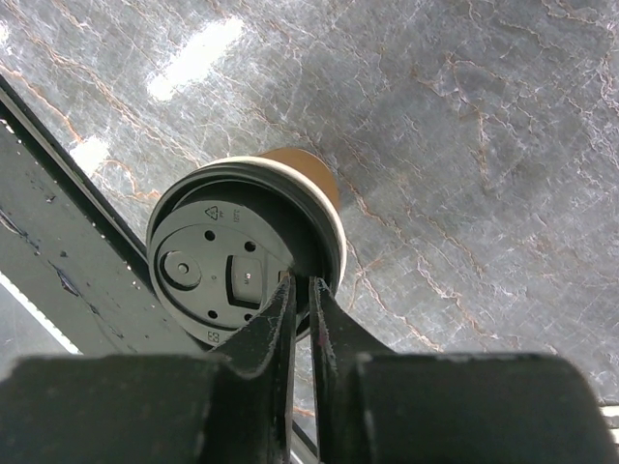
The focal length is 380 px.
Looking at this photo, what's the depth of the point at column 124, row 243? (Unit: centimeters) approx. 30.7 centimeters
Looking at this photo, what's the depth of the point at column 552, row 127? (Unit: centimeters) approx. 21.9 centimeters
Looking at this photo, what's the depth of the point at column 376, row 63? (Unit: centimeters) approx. 22.1 centimeters
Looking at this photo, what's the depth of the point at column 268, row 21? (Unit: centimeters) approx. 22.2 centimeters
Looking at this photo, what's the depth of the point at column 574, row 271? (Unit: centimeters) approx. 25.1 centimeters
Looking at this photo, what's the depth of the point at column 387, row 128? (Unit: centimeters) approx. 23.5 centimeters
